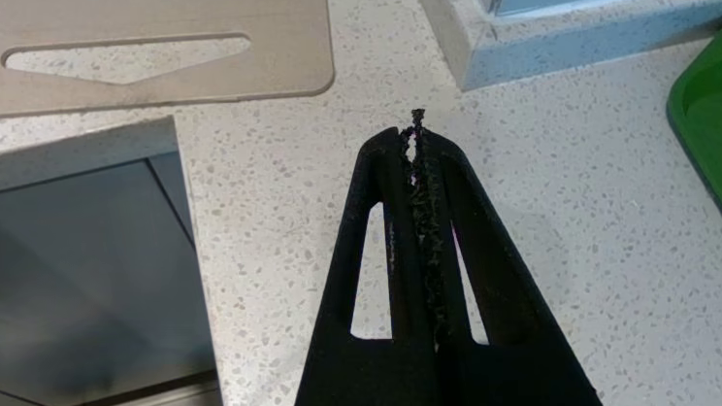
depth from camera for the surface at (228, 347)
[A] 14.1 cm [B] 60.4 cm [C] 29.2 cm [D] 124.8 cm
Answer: C
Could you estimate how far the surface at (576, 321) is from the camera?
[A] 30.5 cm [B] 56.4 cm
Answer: A
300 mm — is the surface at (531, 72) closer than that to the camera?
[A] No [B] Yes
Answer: A
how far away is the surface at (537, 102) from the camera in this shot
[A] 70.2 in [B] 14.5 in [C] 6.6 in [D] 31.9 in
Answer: B
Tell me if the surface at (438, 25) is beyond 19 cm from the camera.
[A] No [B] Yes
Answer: B
